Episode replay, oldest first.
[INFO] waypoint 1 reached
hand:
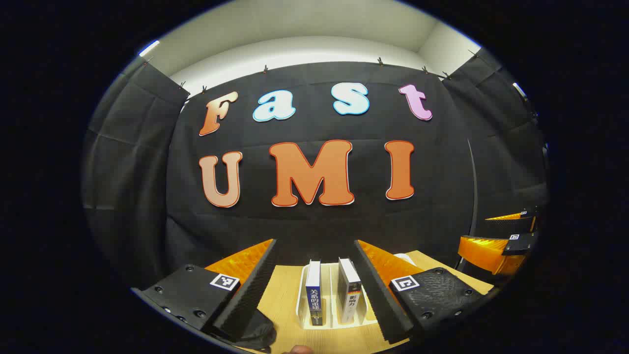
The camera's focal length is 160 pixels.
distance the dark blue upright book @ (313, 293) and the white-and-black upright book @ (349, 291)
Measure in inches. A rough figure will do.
About 3 inches

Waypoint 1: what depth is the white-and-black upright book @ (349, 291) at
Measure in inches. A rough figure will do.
About 11 inches

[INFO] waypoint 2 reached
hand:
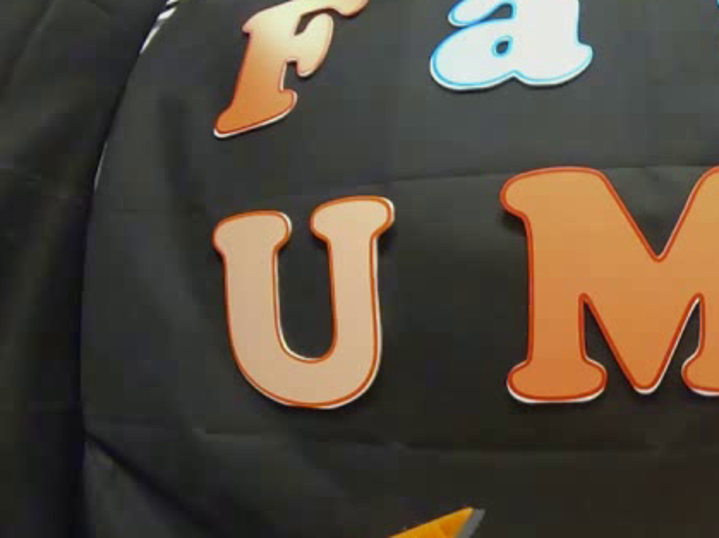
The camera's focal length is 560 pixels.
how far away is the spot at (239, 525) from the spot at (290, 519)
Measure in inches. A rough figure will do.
About 5 inches

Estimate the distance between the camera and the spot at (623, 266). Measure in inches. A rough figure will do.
About 24 inches

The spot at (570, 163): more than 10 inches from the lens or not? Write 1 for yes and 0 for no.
1

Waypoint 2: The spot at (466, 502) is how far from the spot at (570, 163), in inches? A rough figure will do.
About 22 inches

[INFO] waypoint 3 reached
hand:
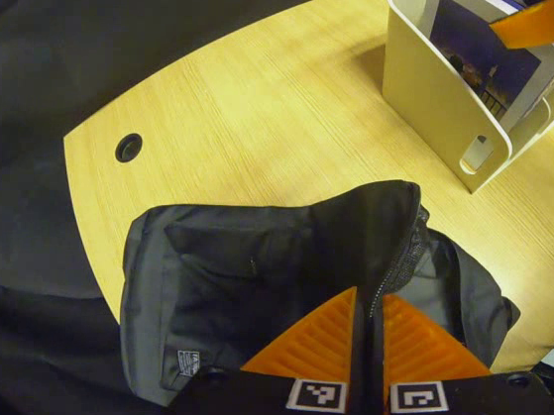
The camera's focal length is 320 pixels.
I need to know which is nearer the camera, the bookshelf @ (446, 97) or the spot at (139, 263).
The bookshelf @ (446, 97)

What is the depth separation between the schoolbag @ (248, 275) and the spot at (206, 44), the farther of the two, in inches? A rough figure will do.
About 8 inches

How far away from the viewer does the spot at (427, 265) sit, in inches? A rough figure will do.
About 13 inches

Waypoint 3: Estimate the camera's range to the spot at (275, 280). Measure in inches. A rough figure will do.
About 14 inches

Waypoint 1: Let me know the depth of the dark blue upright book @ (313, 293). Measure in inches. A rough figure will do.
About 11 inches

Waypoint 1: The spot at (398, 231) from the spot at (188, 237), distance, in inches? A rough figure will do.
About 52 inches

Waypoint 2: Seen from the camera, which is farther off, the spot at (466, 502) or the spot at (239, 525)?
The spot at (239, 525)

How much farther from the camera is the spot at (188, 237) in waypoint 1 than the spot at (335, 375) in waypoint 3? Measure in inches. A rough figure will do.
27 inches

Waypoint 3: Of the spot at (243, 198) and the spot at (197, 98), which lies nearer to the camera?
The spot at (243, 198)

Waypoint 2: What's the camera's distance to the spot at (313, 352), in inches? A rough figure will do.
About 32 inches

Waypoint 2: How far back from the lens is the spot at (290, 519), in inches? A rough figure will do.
About 33 inches

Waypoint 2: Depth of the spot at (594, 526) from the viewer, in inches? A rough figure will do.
About 24 inches

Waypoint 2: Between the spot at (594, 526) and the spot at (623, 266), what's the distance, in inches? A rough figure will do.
About 16 inches

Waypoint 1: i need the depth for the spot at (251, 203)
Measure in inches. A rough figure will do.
About 29 inches

